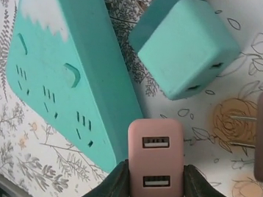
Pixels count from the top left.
What's the spacing between the jaw tips and the small pink plug at (155,160)? Round it.
2 centimetres.
